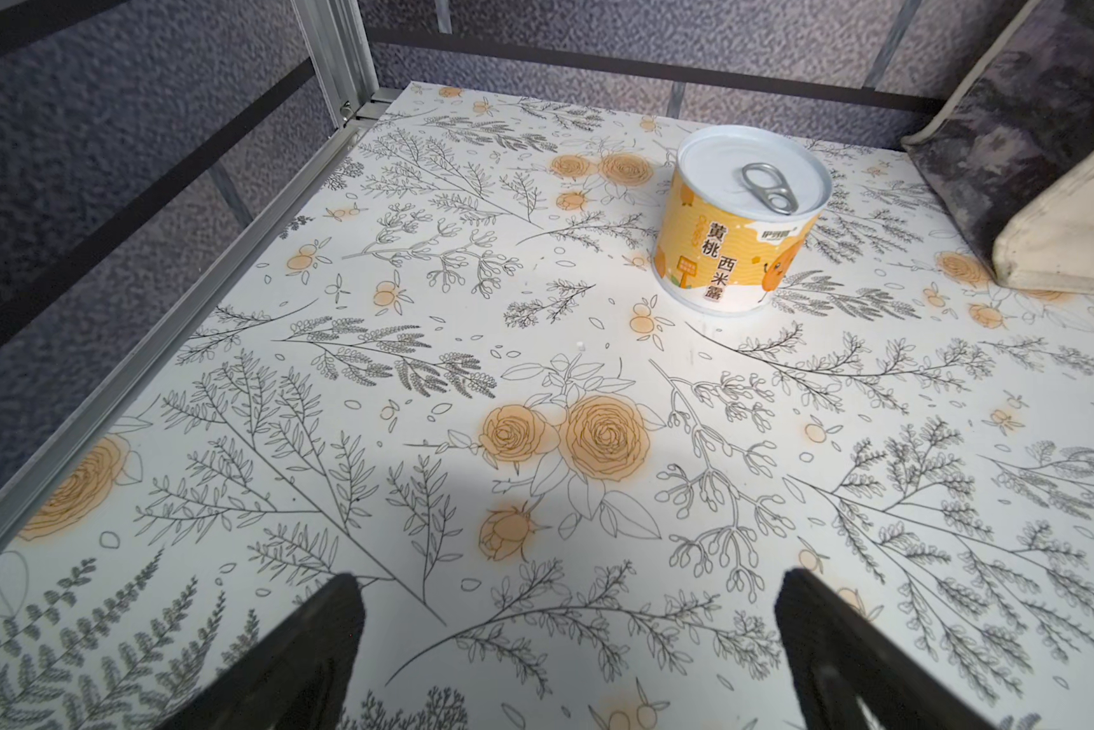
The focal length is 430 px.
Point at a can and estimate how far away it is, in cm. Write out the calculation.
Pixel: (738, 225)
Opposite edges: (667, 198), (804, 244)
Span in the image = sqrt((804 - 667)^2 + (244 - 198)^2) = 145 px
True span: about 6.8 cm
Depth = focal length * true span / span in the image = 430 * 6.8 / 145 = 20.2 cm
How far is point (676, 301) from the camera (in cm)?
24.1
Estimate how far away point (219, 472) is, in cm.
17.3
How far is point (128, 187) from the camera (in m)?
0.243
